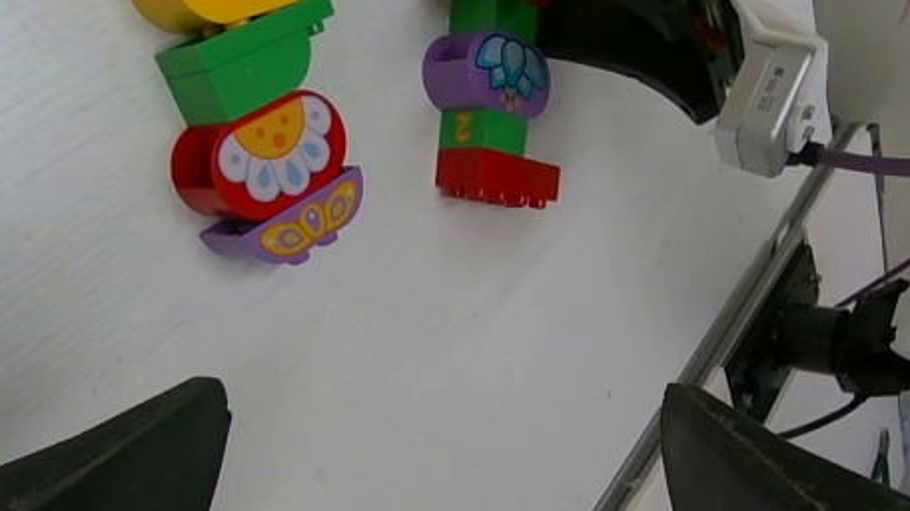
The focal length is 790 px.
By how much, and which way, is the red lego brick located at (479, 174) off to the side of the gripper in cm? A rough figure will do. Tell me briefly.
1 centimeter right, more or less.

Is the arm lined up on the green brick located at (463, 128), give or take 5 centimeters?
no

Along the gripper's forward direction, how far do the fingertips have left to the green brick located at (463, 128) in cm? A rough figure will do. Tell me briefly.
Approximately 24 centimeters.

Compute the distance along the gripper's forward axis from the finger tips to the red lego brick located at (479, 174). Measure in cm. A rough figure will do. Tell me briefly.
Close to 22 centimeters.

